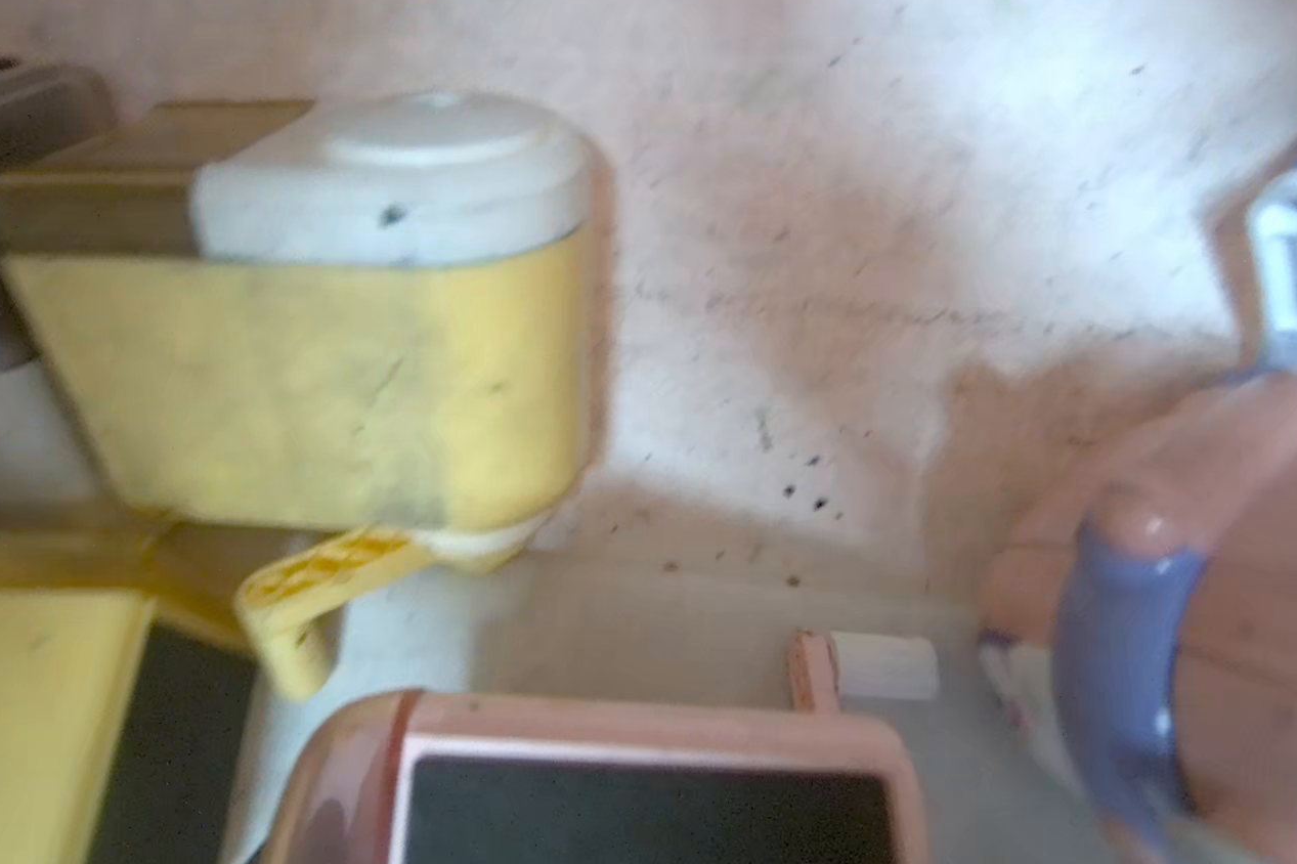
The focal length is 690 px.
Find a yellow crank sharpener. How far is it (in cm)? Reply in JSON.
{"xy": [301, 282], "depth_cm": 10.0}
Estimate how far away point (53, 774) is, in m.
0.096
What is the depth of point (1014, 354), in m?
0.136
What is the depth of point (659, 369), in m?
0.144
